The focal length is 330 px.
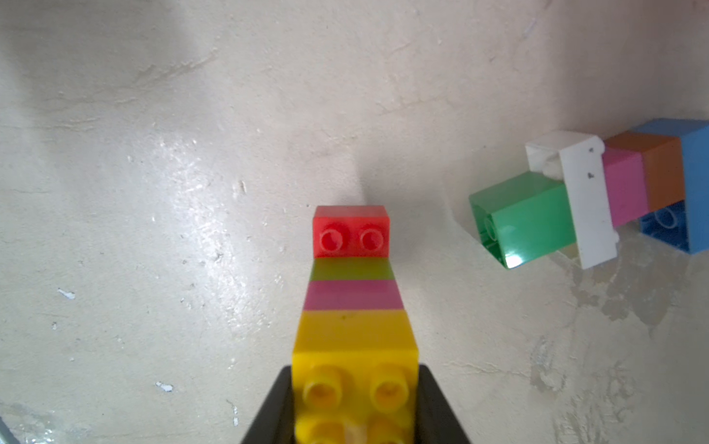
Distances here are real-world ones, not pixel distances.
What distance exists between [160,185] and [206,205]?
0.027m

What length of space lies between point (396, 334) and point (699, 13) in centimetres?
23.8

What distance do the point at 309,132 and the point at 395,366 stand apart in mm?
131

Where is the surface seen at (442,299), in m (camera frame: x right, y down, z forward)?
(0.057, 0.047, 0.217)

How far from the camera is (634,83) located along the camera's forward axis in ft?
0.592

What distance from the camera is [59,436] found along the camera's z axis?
0.235 m

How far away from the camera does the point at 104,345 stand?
0.704ft

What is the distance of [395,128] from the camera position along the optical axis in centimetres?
18.1

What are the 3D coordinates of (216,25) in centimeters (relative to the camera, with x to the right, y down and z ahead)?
(-7.0, -9.3, 16.1)

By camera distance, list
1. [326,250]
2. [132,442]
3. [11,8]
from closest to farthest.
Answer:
[326,250], [11,8], [132,442]

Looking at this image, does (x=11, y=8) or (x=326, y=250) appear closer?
(x=326, y=250)

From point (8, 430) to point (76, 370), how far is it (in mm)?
69

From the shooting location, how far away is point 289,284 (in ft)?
0.683

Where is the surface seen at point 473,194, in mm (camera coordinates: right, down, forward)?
(71, -16, 195)

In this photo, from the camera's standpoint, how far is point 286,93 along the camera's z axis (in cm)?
17.3

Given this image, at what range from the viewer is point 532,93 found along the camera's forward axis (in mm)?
179

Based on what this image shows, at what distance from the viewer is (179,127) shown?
0.176 metres

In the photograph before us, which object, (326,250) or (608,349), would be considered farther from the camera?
(608,349)

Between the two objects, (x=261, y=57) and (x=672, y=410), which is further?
(x=672, y=410)

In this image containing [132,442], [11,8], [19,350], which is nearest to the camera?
[11,8]

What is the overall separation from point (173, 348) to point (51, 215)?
0.101 m

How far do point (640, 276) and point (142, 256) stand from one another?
1.042ft

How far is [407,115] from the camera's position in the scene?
0.179m
